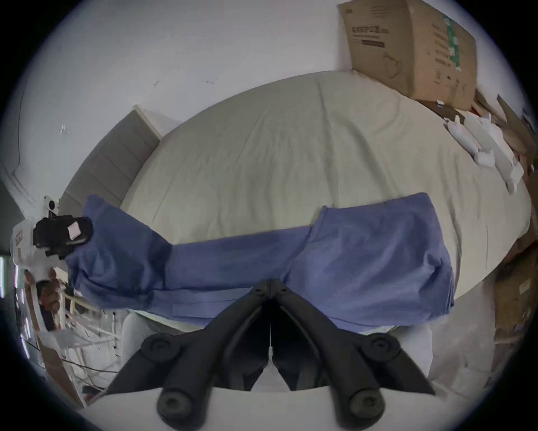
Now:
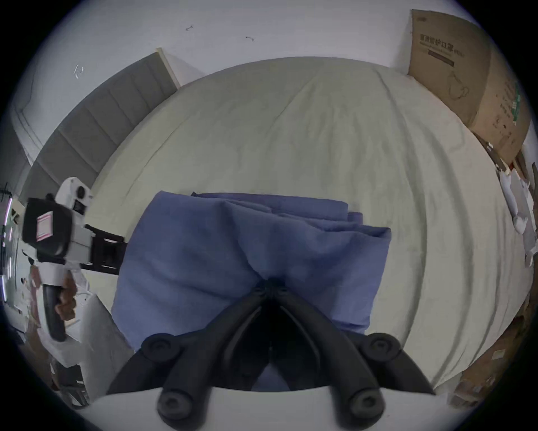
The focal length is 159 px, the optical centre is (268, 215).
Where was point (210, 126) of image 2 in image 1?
[196, 174]
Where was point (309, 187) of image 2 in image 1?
[258, 201]
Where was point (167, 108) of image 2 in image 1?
[157, 161]
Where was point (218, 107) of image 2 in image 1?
[198, 157]
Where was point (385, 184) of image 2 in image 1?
[306, 184]
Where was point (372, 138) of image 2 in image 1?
[300, 153]
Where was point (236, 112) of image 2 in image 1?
[211, 159]
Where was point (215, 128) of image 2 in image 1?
[200, 176]
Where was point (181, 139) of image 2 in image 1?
[178, 188]
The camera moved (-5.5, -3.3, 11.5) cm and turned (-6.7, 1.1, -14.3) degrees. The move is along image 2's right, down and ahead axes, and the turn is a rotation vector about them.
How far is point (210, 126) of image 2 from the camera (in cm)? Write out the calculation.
Match in image 1: (196, 174)
Lens distortion: too large to triangulate
Depth by eye: about 27.1 cm
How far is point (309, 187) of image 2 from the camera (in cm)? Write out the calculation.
Match in image 1: (258, 201)
Lens distortion: small
Without the rotation = (258, 201) rotated by (6.7, -1.1, 14.3) degrees = (261, 180)
Shift in x = 261 - 309 = -48 px
Pixels from centre = 261 - 268 = -7 px
Depth = (focal length * move right - pixels from centre * move ahead) / shift = (159 * (-5.5) - (-7) * 11.5) / (-48) = (-874.5 - (-80.5)) / (-48) = -794 / (-48) = 16.5 cm
